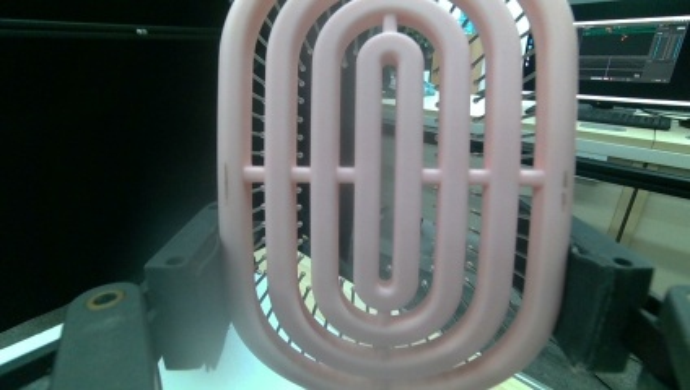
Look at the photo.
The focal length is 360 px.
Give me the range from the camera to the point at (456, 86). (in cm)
approx. 6.7 centimetres
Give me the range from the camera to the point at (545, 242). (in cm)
approx. 7.1 centimetres
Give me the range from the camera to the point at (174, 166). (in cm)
approx. 125.7 centimetres
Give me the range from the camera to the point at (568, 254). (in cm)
approx. 7.4 centimetres
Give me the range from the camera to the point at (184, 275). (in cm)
approx. 6.7 centimetres
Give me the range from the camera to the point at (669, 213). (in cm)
approx. 104.3 centimetres
